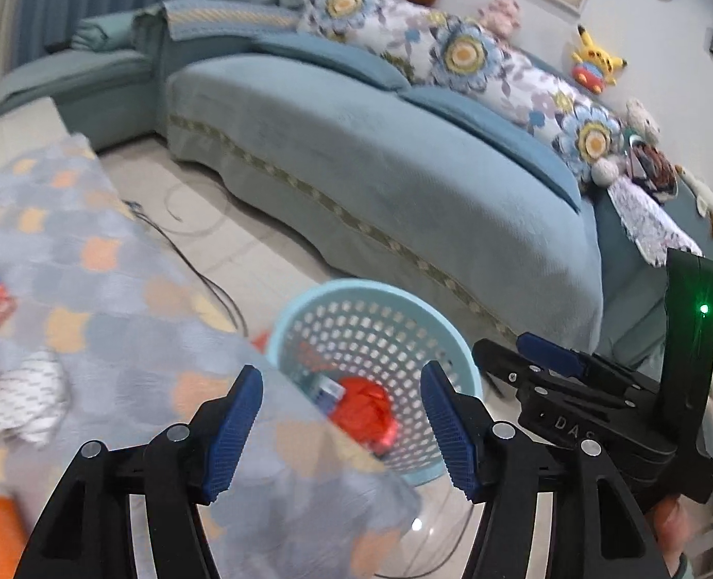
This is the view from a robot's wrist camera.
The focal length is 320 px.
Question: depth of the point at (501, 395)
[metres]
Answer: 0.79 m

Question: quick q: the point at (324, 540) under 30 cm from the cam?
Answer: Yes

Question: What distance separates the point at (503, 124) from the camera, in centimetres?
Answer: 83 cm

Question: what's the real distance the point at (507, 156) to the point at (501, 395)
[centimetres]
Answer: 69 cm

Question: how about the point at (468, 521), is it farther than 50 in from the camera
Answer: No

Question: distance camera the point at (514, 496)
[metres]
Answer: 0.05 m

